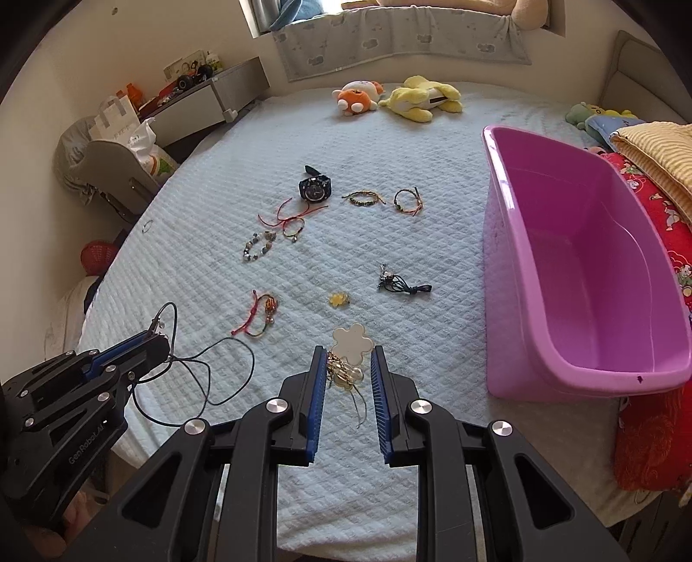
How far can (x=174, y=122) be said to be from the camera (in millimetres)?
797

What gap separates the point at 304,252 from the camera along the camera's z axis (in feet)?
1.478

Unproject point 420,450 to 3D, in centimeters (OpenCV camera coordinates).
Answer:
(2.1, 4.5, 6.6)

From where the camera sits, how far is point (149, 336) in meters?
0.135

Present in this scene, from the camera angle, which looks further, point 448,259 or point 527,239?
point 448,259

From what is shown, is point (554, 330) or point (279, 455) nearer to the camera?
point (279, 455)

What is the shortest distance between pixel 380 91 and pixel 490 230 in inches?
30.16

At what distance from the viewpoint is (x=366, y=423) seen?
299 mm

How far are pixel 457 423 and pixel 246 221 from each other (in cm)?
56.6

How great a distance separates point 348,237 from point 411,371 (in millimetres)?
248

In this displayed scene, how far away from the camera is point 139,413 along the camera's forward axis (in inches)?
13.28

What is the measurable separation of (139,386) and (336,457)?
389 millimetres

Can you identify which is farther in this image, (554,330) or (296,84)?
(296,84)

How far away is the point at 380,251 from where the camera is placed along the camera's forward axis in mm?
426

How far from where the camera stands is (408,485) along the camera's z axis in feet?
0.811

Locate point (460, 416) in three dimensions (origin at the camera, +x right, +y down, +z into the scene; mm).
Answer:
(137, 147, 278)

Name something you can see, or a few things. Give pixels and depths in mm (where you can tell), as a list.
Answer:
- pink tub (575, 260)
- black watch (315, 189): 508 mm
- yellow flower charm (338, 299): 391 mm
- white quilted bed (173, 268): 513 mm

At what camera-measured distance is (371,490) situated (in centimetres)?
25.0
